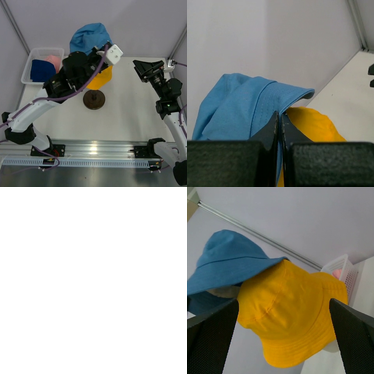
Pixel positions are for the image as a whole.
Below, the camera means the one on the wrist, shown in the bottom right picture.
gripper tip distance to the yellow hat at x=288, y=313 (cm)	11
